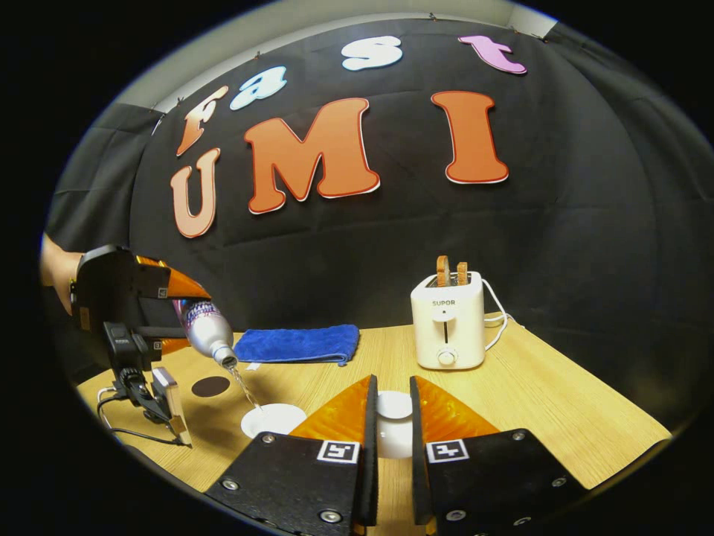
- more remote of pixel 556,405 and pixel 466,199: Pixel 466,199.
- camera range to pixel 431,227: 521 mm.
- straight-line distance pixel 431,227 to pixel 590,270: 430 mm.
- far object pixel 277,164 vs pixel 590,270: Pixel 277,164.
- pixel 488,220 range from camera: 481 mm.
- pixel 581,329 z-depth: 381 mm.
